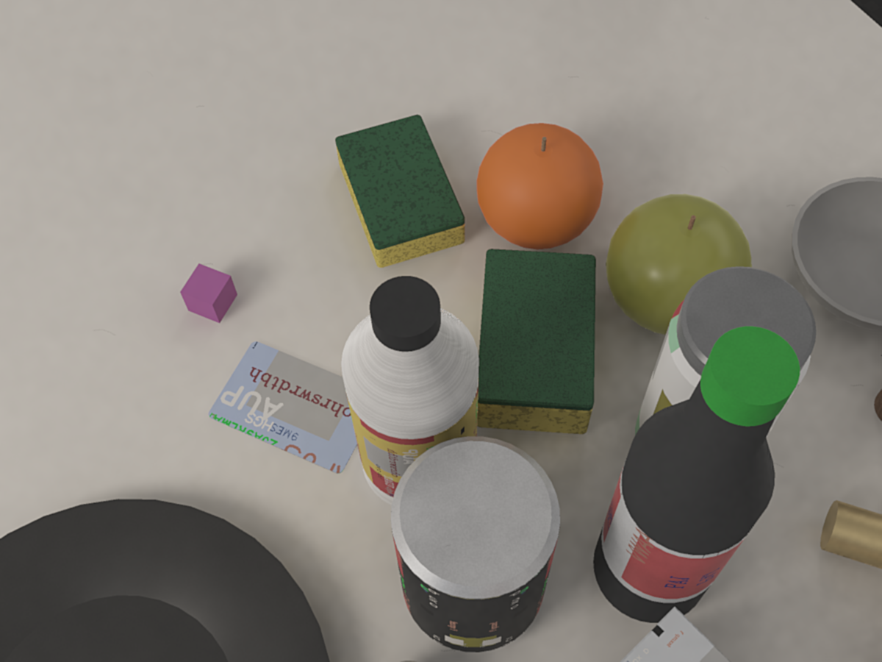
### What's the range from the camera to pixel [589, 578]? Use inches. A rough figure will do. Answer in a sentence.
From the viewpoint of this photo, pixel [589, 578] is 22 in away.

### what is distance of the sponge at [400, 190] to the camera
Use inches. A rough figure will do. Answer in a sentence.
The camera sees the sponge at [400, 190] at a depth of 26 in.

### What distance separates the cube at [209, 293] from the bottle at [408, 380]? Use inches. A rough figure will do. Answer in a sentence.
The direct distance between the cube at [209, 293] and the bottle at [408, 380] works out to 8 in.

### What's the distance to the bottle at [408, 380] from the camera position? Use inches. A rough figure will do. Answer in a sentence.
The estimated depth of the bottle at [408, 380] from the camera is 18 in.

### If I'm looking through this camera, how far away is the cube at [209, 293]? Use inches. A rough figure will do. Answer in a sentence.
The photo places the cube at [209, 293] at a depth of 25 in.

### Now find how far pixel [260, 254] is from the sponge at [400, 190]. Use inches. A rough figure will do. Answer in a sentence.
The estimated distance from pixel [260, 254] to the sponge at [400, 190] is 4 in.

